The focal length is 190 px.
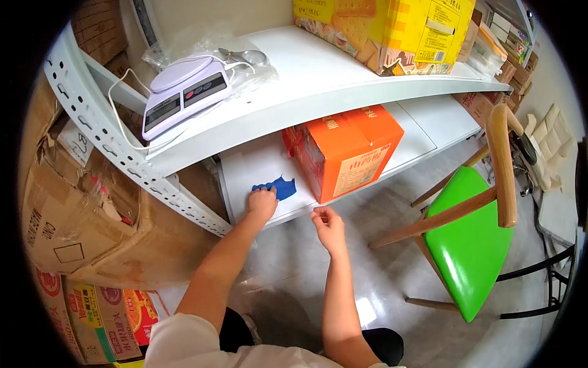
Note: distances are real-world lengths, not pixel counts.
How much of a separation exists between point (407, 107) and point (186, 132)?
973 mm

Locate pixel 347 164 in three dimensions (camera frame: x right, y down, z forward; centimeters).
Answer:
(10.3, -5.0, 43.4)

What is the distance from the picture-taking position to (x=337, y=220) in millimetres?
423

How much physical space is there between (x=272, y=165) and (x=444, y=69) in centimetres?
62.7

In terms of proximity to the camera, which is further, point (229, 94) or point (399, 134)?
point (399, 134)

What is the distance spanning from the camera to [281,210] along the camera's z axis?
595 mm

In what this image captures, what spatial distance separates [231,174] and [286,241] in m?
0.374

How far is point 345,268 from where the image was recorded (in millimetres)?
373

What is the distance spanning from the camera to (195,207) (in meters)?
0.348

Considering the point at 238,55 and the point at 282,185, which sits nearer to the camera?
the point at 238,55

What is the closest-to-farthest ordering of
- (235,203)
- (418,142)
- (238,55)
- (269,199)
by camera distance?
1. (238,55)
2. (269,199)
3. (235,203)
4. (418,142)

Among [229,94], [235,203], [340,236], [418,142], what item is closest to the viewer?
[229,94]

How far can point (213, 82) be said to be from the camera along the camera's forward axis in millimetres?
221

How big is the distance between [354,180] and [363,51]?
0.357m

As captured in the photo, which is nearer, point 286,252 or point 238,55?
point 238,55

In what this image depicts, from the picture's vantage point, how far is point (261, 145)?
71.3 cm

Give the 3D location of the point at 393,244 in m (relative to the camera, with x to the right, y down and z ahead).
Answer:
(0.408, 0.267, 0.762)

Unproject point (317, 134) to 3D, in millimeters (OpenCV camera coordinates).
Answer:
(30, -114, 406)

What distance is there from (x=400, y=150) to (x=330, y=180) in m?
0.468

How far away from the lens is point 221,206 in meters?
0.735

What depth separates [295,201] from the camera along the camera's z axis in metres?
0.606

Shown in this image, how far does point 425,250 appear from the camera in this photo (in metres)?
0.396

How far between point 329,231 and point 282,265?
0.459 metres
